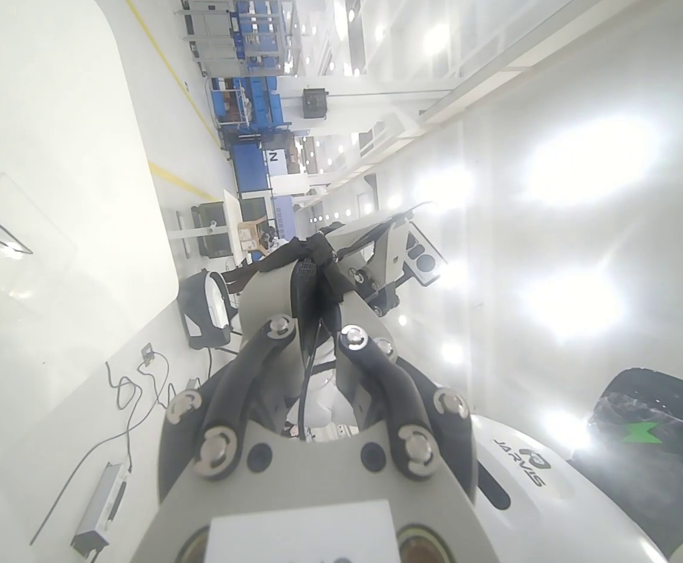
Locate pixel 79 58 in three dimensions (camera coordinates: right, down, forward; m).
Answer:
(-0.415, -0.352, 0.372)

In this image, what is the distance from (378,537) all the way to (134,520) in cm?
198.9

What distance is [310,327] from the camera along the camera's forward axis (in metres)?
0.116

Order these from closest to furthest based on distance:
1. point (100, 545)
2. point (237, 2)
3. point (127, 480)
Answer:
1. point (100, 545)
2. point (127, 480)
3. point (237, 2)

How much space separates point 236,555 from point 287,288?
0.077 meters

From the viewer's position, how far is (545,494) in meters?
0.356

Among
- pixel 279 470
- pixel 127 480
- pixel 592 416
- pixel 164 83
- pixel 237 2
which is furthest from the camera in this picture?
pixel 237 2

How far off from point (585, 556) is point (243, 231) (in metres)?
2.360

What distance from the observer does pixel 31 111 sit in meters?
0.277

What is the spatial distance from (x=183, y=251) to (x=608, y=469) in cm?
286.6

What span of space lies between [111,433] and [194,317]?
3.508ft

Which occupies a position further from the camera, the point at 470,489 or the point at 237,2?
the point at 237,2

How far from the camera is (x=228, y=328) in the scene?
246.9 cm

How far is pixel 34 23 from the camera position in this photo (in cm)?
29.4

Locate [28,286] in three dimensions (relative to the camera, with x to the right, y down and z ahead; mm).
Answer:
(-323, 4, 251)

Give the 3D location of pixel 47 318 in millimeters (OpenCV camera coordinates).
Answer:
(-321, 39, 268)

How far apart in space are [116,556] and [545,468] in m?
1.758

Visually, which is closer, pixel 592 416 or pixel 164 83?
pixel 592 416

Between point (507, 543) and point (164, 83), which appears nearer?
point (507, 543)

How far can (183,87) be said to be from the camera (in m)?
3.323

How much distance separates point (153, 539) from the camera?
0.050 meters

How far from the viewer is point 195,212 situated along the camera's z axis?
285.8 cm

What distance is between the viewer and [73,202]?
32.6 centimetres
